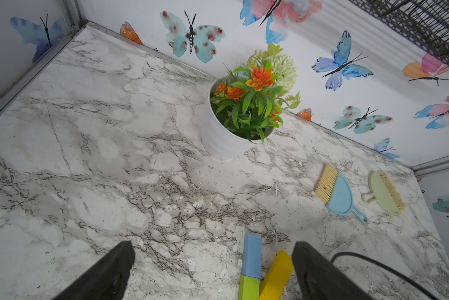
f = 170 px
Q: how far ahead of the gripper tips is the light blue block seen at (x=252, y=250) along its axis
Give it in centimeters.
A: 12.9 cm
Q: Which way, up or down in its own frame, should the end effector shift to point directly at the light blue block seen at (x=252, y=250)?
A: down
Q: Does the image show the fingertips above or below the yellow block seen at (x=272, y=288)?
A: above
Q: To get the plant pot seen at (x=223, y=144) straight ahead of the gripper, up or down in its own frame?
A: down
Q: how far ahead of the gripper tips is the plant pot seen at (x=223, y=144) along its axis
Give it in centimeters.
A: 20.0 cm
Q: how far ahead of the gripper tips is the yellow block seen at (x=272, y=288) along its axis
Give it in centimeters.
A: 9.4 cm
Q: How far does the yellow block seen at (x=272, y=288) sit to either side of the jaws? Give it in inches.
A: 4.0 in right
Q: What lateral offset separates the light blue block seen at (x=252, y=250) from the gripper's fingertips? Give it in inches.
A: 2.8 in right
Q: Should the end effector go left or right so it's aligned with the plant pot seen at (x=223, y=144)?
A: right
